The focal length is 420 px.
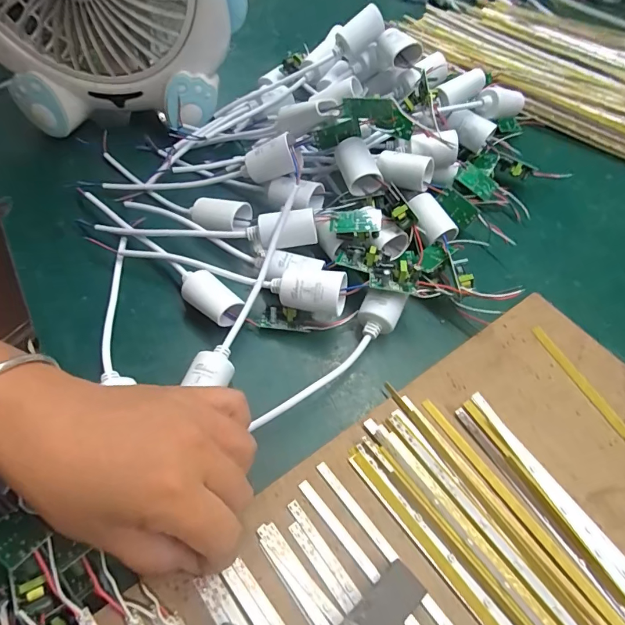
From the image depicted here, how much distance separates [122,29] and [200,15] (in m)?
0.071

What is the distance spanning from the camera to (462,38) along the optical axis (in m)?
0.557

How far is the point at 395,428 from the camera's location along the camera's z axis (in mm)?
264

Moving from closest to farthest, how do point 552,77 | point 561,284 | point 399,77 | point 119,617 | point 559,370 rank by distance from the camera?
point 119,617 < point 559,370 < point 561,284 < point 399,77 < point 552,77

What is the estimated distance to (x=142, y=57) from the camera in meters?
0.397

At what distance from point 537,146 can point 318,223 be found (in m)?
0.273

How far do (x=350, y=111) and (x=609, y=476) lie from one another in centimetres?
30.6

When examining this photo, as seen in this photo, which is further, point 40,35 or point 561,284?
point 40,35

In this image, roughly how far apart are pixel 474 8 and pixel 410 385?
580mm

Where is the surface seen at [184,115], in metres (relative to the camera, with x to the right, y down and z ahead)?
(-0.125, -0.193, 0.406)

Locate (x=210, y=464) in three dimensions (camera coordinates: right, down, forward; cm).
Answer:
(-4.9, 7.3, 20.0)

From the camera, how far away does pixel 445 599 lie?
8.61 inches

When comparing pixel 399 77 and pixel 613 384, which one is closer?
pixel 613 384

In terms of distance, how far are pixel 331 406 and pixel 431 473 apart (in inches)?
2.94

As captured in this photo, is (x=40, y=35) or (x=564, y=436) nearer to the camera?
(x=564, y=436)

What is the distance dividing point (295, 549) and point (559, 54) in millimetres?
637

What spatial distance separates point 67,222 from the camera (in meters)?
0.362

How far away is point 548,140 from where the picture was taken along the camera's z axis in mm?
447

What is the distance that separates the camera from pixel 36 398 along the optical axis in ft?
0.635

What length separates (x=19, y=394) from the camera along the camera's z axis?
191mm

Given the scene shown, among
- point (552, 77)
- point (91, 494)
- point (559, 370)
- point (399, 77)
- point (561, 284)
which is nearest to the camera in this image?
point (91, 494)

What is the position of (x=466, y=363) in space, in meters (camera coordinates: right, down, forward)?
(0.110, 0.037, 0.297)

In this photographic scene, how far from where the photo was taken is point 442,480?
0.816ft
